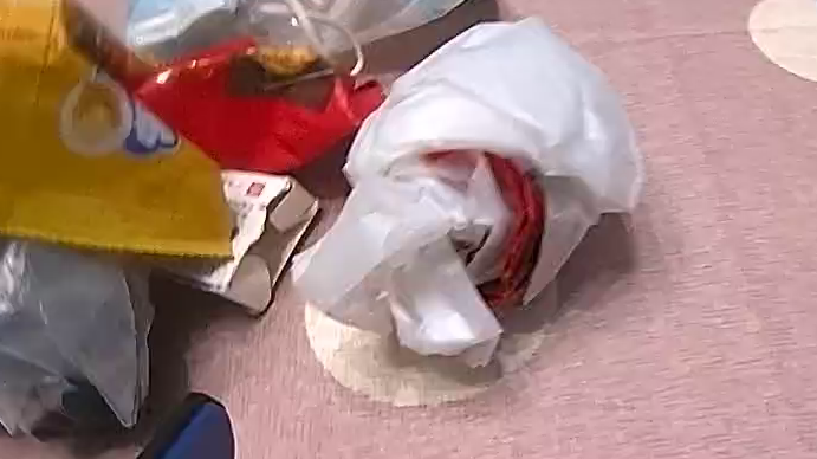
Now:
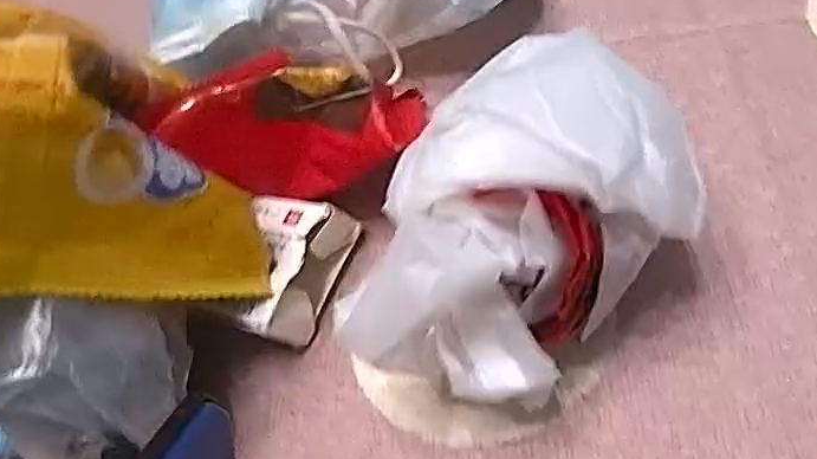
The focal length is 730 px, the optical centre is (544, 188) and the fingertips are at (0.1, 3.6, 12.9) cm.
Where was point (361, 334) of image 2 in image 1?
[317, 284]
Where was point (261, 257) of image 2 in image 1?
[225, 221]
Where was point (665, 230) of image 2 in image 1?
[603, 199]
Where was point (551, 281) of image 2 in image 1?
[497, 242]
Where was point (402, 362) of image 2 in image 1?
[355, 313]
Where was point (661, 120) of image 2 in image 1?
[603, 98]
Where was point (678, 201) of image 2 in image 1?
[616, 172]
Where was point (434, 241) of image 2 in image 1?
[390, 197]
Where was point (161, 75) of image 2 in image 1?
[137, 52]
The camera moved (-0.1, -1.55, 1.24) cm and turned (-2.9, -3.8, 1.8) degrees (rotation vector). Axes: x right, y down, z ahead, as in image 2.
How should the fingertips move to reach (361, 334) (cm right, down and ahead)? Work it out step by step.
Match in image 1: (317, 284)
Lens distortion: small
Corrected for the turn = (317, 284) rotated by (2.9, 3.8, -1.8) degrees = (373, 251)
Parallax in y = 251 − 334 = -83 px
Pixels from centre = 251 − 188 = 63 px
Depth = (focal length × move down − pixels from centre × move ahead) / parallax = (730 × (-1.55) − 63 × 1.24) / (-83) = (-1131.5 − 78.12) / (-83) = -1209.62 / (-83) = 14.6 cm
Right of the camera ≈ -3.8 cm
Down from the camera ≈ 3.0 cm
From the fingertips = (right, down, depth) − fingertips = (-3.8, 3.0, 14.6) − (0.1, 3.6, 12.9) = (-3.9, -0.6, 1.7) cm
Between the fingers? no
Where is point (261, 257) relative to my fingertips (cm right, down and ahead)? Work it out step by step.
Match in image 1: (225, 221)
Lens distortion: large, but it has little effect on this depth
Corrected for the turn = (225, 221) rotated by (2.9, 3.8, -1.8) degrees = (282, 193)
Parallax in y = 193 − 257 = -64 px
Pixels from centre = 193 − 188 = 5 px
Depth = (focal length × move down − pixels from centre × move ahead) / parallax = (730 × (-1.55) − 5 × 1.24) / (-64) = (-1131.5 − 6.2) / (-64) = -1137.7 / (-64) = 17.8 cm
Right of the camera ≈ -7.3 cm
Down from the camera ≈ 1.8 cm
From the fingertips = (right, down, depth) − fingertips = (-7.3, 1.8, 17.8) − (0.1, 3.6, 12.9) = (-7.4, -1.8, 4.9) cm
Between the fingers? no
